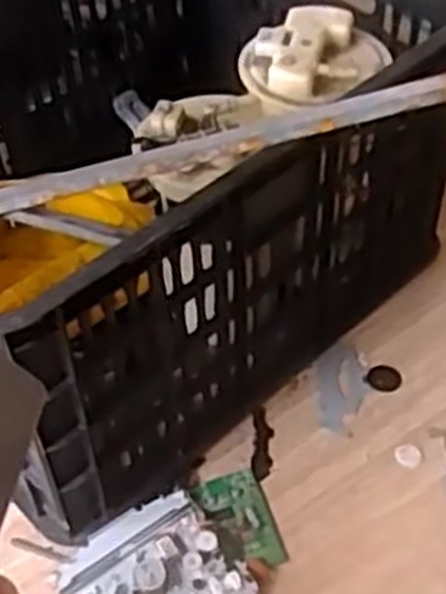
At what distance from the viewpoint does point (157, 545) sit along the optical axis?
74.6 centimetres

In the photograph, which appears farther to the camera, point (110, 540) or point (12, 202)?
point (110, 540)

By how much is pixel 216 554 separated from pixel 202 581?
0.024m

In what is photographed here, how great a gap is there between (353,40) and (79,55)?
1.009 feet

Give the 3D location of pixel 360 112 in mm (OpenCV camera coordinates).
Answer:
(82, -111, 584)

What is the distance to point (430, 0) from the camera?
0.804 m

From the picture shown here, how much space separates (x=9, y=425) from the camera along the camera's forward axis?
227 mm

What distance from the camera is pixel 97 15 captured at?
97.6cm

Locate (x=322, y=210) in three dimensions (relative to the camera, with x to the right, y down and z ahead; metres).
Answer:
(0.079, -0.068, 0.768)

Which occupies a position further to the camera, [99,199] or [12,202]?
[99,199]

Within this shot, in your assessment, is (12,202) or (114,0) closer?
(12,202)

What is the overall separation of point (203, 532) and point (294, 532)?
76mm

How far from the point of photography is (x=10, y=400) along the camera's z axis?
22.9 cm

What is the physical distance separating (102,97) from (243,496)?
43.1 cm

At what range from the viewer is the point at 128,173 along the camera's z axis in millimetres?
598

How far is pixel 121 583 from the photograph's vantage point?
0.737 meters

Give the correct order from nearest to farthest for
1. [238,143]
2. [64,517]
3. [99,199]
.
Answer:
[238,143] → [64,517] → [99,199]

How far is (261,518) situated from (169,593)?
0.316 feet

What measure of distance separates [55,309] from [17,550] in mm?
286

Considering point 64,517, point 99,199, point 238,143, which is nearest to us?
point 238,143

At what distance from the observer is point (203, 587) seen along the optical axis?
2.393 feet

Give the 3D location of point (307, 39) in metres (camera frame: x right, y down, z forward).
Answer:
(0.064, -0.198, 0.742)

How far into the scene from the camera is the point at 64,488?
2.322 feet
